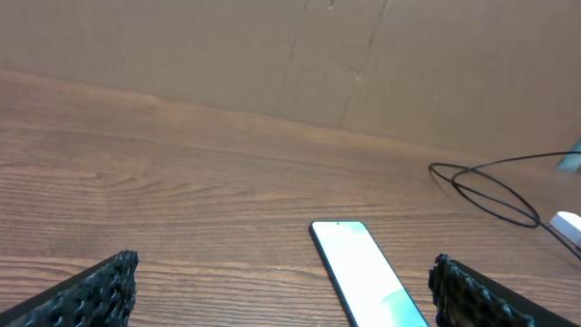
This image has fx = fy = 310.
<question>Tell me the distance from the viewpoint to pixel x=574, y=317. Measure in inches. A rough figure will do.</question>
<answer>14 inches</answer>
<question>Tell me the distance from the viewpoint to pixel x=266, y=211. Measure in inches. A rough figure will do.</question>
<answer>15 inches</answer>
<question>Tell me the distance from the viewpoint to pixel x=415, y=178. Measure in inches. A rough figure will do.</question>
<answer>22 inches</answer>
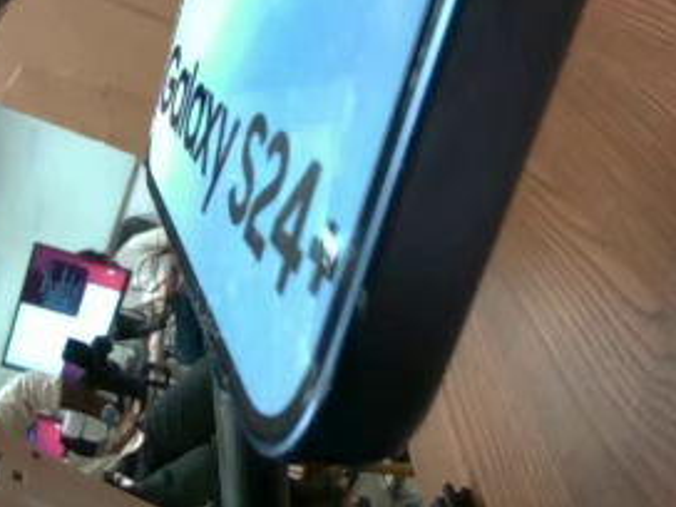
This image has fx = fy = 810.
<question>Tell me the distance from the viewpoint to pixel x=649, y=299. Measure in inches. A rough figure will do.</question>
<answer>19 inches</answer>
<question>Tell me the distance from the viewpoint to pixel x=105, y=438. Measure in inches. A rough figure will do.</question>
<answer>86 inches</answer>
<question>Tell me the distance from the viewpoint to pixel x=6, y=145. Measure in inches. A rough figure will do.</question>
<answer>138 inches</answer>
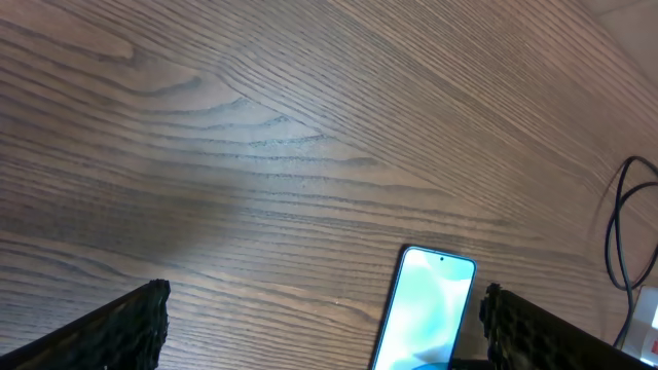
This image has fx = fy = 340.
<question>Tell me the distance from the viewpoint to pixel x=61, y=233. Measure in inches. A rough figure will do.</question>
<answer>8 inches</answer>
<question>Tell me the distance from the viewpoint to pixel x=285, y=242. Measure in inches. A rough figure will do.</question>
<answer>10 inches</answer>
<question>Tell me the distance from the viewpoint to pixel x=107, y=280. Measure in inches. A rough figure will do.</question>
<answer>8 inches</answer>
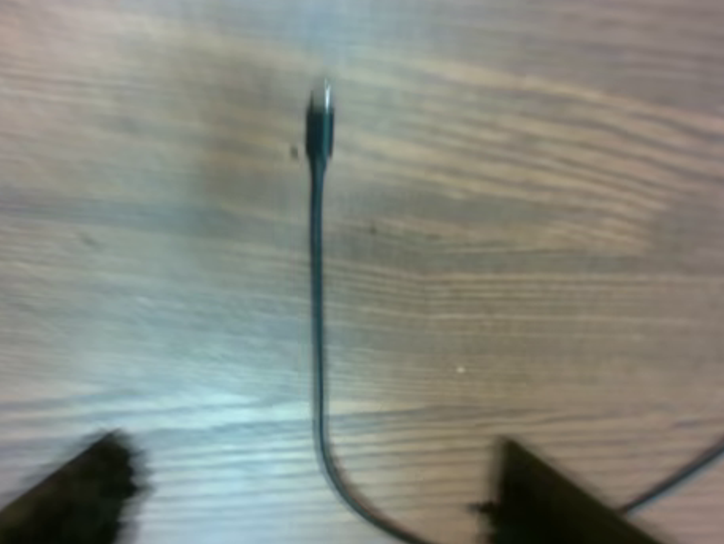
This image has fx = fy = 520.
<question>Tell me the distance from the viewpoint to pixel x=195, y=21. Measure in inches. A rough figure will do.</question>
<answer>8 inches</answer>
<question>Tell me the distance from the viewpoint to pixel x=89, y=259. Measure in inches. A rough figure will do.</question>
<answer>8 inches</answer>
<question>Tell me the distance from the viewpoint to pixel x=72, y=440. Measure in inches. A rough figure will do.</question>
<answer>9 inches</answer>
